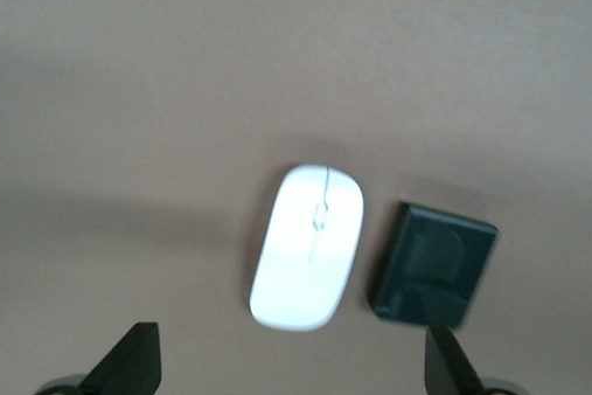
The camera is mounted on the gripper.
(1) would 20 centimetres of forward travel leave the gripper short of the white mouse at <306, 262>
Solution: nope
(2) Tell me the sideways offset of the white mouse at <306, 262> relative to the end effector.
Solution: right 0.1 centimetres
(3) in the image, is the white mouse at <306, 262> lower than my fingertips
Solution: nope
